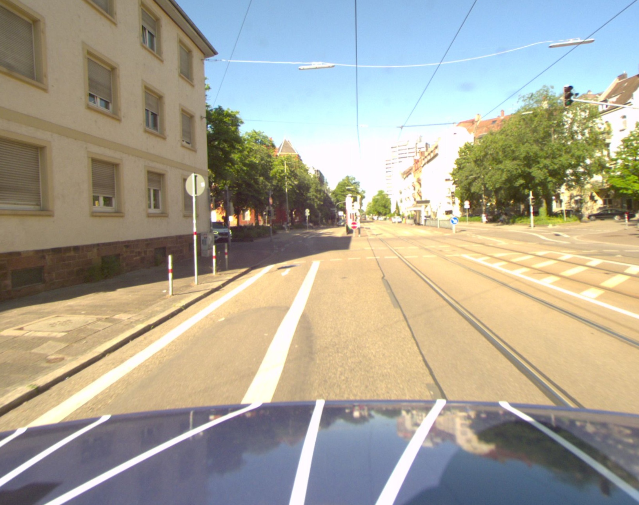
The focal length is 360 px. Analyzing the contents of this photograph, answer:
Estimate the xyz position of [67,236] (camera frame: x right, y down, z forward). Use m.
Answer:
(-6.40, -0.42, 9.10)

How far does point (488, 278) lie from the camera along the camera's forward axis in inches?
380

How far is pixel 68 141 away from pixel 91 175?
49.4 inches

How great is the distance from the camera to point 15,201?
25.8 ft

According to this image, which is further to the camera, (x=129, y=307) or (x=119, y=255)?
(x=119, y=255)

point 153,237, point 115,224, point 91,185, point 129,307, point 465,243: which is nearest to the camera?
point 129,307

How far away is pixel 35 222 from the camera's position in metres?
8.14

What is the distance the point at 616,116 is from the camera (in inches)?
1949

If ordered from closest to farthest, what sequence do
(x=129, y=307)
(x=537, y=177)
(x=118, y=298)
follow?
(x=129, y=307)
(x=118, y=298)
(x=537, y=177)

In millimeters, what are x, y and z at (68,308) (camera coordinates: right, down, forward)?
(-5246, 1143, 7617)

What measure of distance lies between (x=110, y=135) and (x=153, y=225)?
3479 millimetres

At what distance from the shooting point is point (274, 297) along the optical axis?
327 inches

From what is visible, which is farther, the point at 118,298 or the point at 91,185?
the point at 91,185

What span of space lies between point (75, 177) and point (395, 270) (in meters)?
9.64

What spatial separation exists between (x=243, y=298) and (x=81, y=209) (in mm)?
5177

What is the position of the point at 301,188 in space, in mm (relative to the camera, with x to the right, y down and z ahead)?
(-3076, -11484, 63052)

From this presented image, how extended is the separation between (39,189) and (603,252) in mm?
19422

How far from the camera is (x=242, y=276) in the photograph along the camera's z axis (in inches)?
473

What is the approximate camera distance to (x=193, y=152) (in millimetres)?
15802

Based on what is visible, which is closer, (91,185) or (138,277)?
(91,185)

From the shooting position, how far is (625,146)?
44.3m

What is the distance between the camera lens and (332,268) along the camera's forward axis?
1302 centimetres

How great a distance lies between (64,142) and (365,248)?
14.6 metres
